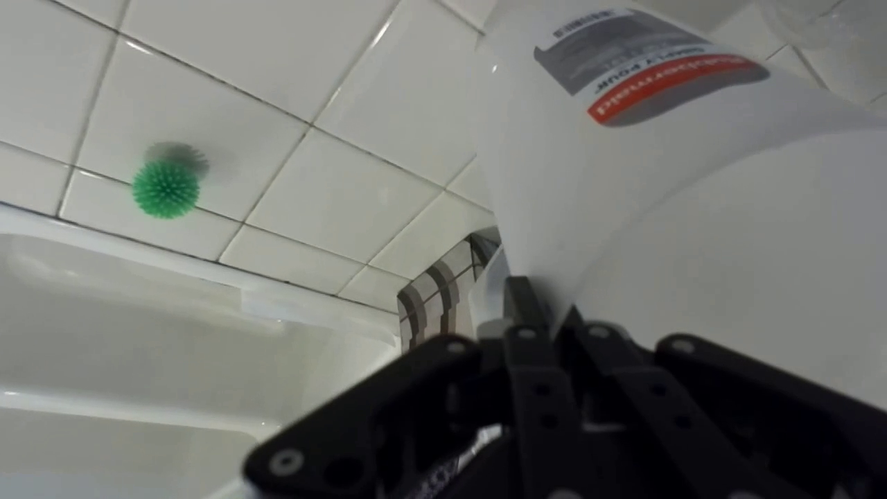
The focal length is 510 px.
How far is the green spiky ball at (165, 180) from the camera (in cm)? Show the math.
True size: about 3.7 cm
Edge pixels: (165, 160), (165, 218)
Size in the image = 218 - 160 = 58 px
Depth = focal length * true size / size in the image = 510 * 3.7 / 58 = 32.5 cm
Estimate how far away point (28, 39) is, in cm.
26.2
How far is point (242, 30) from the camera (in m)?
0.274
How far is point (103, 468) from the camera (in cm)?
81.4
